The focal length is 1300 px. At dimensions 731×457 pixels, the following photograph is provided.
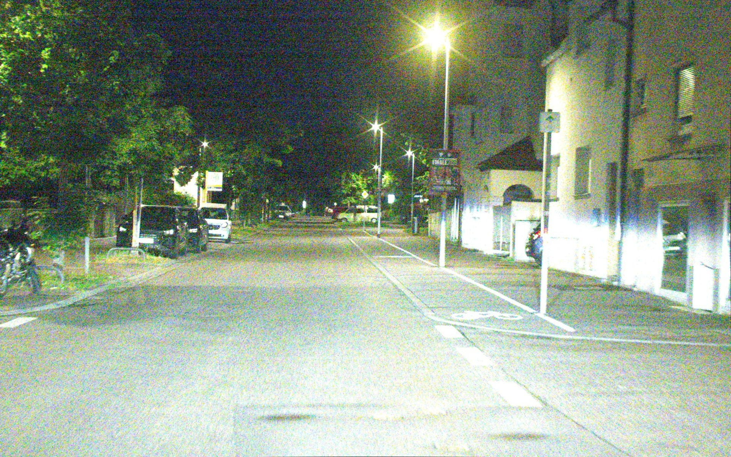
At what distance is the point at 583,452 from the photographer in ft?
27.6

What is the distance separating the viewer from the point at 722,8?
20408 millimetres

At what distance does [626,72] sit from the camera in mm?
26691

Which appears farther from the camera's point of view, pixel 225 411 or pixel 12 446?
pixel 225 411

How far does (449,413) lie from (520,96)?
38.0 meters

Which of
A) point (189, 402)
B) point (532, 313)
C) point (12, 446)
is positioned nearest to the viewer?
point (12, 446)

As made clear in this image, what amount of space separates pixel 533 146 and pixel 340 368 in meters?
33.5

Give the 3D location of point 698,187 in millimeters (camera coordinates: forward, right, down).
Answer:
(21346, 5495, -598)

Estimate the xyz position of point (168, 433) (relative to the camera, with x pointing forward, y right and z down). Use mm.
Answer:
(8889, -1325, 1420)

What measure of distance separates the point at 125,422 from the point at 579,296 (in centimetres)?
1403

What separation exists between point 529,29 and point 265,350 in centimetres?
3490

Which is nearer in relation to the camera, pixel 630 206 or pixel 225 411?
pixel 225 411

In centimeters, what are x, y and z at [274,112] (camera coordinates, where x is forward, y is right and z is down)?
(6709, -457, -566)

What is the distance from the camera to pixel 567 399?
10664 millimetres

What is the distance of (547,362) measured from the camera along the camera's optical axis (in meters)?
13.2

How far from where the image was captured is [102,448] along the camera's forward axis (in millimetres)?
8393

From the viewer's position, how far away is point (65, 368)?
1229 centimetres

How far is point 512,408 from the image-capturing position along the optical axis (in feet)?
33.5

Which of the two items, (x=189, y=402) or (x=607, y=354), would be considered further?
(x=607, y=354)

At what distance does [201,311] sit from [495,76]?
3081 centimetres

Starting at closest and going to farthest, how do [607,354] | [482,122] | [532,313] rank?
[607,354] < [532,313] < [482,122]

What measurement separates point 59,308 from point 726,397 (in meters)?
11.1

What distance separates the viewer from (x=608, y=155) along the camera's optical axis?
90.9 feet
